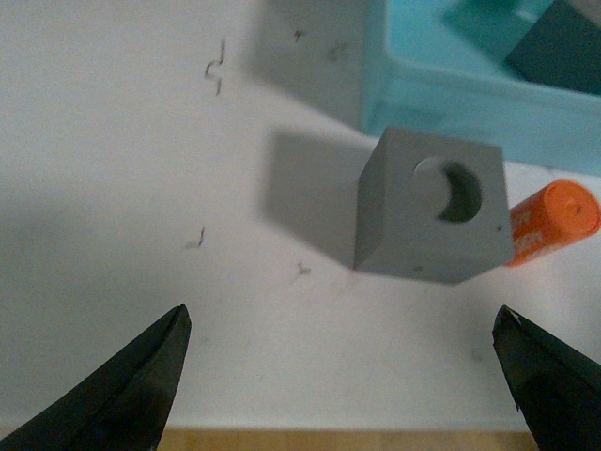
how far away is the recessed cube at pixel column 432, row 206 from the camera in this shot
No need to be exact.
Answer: 27 cm
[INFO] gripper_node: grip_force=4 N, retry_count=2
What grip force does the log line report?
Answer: 4 N
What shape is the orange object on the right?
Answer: It is roughly a cylinder.
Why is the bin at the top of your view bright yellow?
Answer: It isn't yellow; it's light blue.
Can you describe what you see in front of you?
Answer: A grey block with a round recess and an orange cylindrical object sit on a white, marked surface beside a light blue bin, with two dark gripper fingers at the lower edge.
